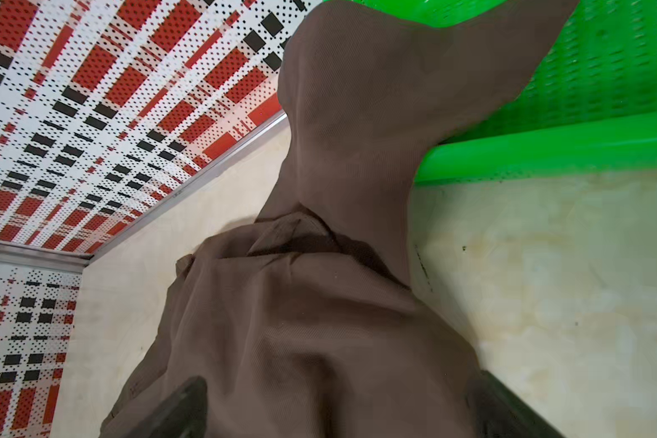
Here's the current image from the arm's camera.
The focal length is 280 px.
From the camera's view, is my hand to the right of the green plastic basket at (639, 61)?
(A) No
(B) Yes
(A) No
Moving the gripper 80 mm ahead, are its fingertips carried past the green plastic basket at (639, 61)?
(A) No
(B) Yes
(A) No
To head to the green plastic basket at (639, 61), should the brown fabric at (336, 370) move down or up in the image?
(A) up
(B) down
(A) up
